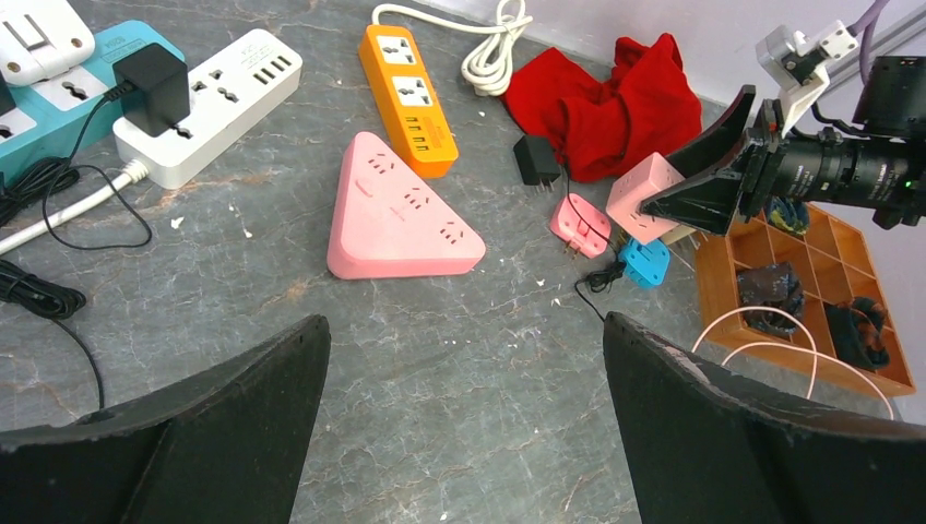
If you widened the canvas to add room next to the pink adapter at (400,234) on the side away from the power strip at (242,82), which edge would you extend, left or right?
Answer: Right
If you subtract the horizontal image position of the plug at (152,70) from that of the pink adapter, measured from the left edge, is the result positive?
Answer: Yes
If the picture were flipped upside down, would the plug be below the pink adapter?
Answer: Yes
